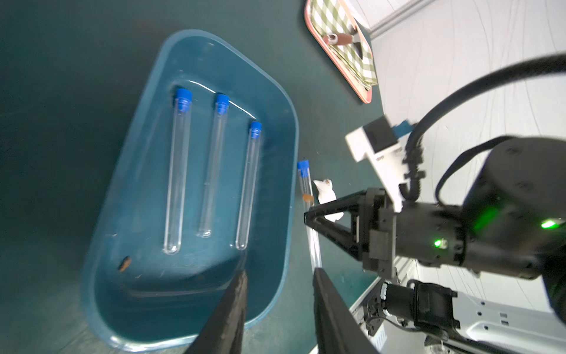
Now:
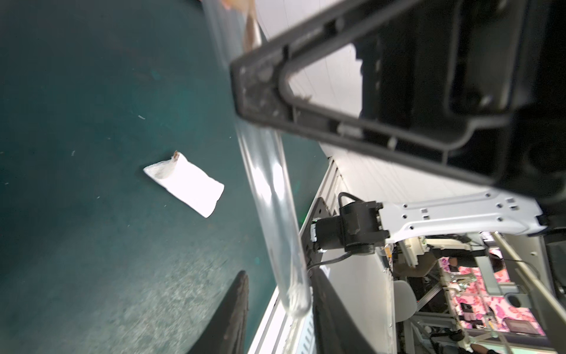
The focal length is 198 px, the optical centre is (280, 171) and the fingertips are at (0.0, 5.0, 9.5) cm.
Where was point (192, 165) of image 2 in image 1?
[333, 193]
